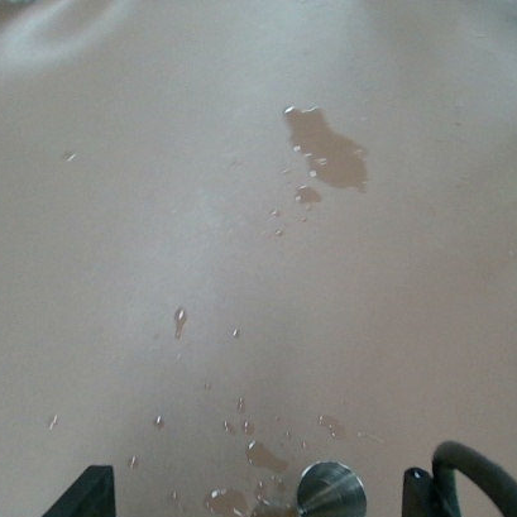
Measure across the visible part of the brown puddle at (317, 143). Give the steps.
Physical size: about 14.5 cm
Endpoints: (284, 114), (364, 184)
Size in the image = sqrt((364 - 284)^2 + (184 - 114)^2) = 106 px
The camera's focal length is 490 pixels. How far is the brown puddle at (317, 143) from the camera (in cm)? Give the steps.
Distance = focal length * physical size / size in the image = 490 * 14.5 / 106 = 67.0 cm
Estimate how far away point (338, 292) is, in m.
0.53
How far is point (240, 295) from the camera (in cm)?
49.2
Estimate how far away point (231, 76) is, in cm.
66.0
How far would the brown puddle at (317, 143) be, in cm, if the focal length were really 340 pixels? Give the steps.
Distance = focal length * physical size / size in the image = 340 * 14.5 / 106 = 46.5 cm
